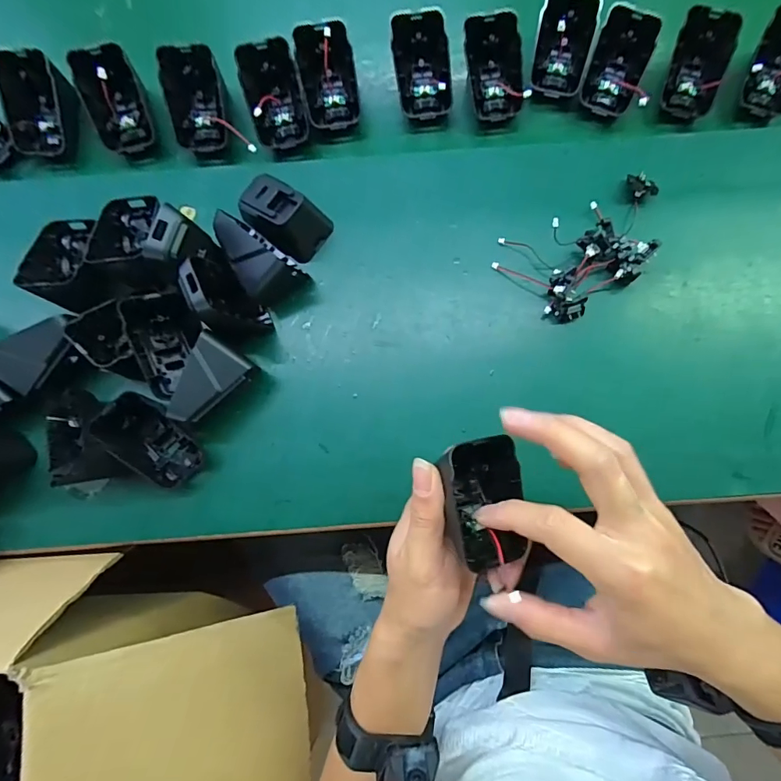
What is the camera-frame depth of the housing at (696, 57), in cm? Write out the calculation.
Edges: (718, 9), (679, 124)
Physical span across the view ≈ 9.8 cm
Span in pixels = √((718 − 679)² + (124 − 9)²) = 121 px
Focal length ≈ 450 px
Distance = focal length × physical span / span in pixels = 450 × 9.8 / 121 = 36.4 cm
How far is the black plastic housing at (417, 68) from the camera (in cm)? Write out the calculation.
Edges: (414, 11), (431, 126)
Physical span across the view ≈ 9.4 cm
Span in pixels = √((431 − 414)² + (126 − 11)²) = 116 px
Distance = focal length × physical span / span in pixels = 450 × 9.4 / 116 = 36.5 cm
